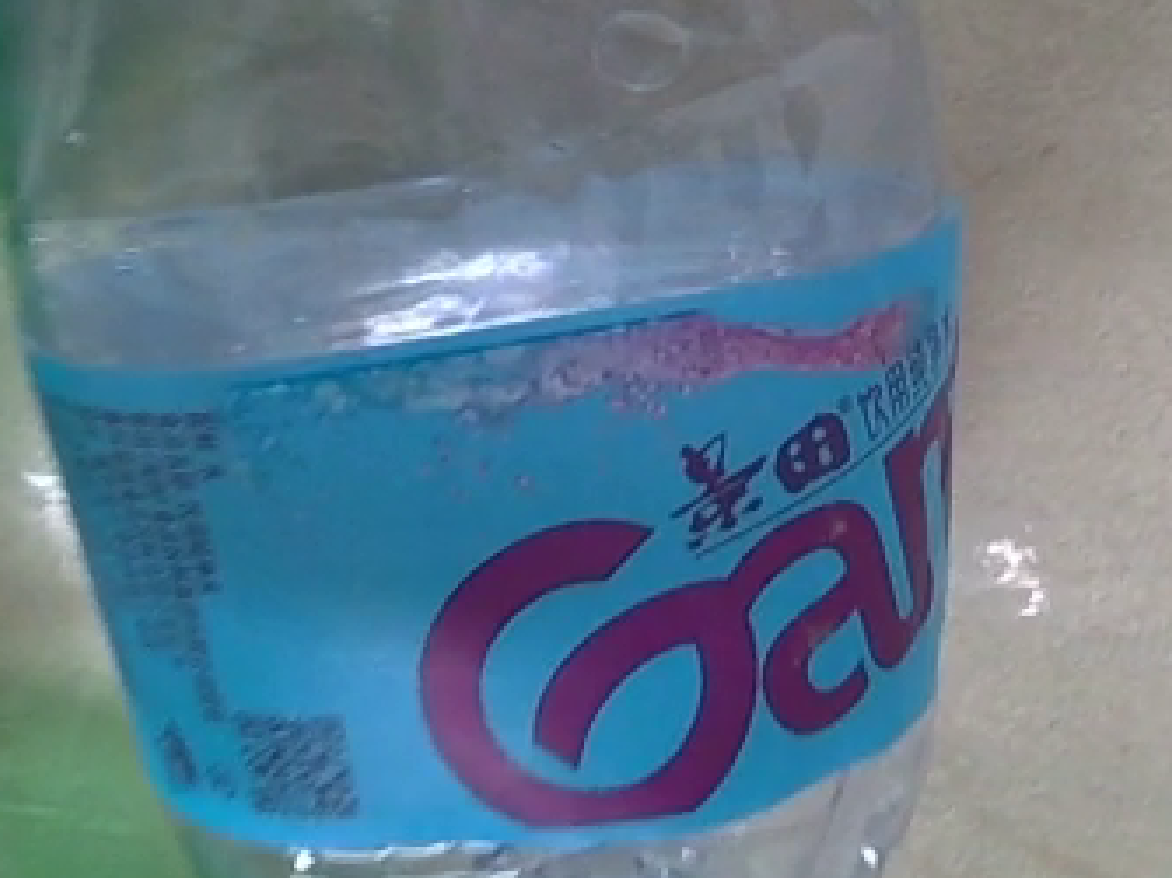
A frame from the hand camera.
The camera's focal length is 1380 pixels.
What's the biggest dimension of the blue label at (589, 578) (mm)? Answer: Somewhere around 62 millimetres.
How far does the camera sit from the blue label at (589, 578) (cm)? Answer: Close to 9.0 centimetres.
